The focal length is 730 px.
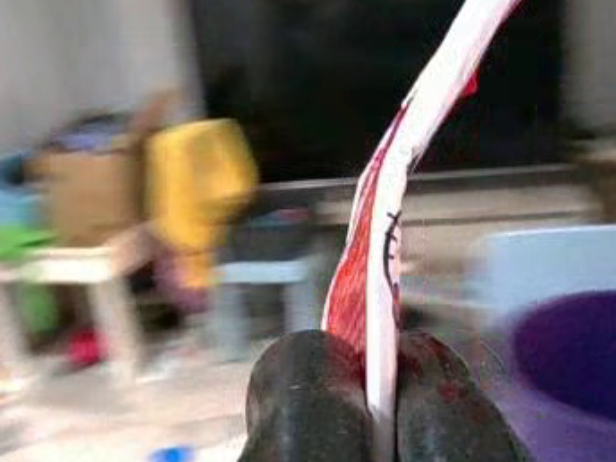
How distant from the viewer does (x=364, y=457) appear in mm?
65

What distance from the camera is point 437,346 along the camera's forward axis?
3.27 inches

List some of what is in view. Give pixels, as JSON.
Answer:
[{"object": "thin white-and-red wrapper", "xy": [414, 128]}]

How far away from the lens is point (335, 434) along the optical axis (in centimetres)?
6.6

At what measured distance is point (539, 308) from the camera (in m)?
0.785

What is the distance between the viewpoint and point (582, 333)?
808mm

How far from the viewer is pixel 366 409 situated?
72mm

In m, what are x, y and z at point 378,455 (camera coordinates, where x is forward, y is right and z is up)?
(0.070, 0.007, -0.022)

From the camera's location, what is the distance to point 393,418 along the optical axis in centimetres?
7.3

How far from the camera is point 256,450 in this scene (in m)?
0.066

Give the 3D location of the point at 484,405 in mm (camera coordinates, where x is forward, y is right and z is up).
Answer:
(72, 18, -18)
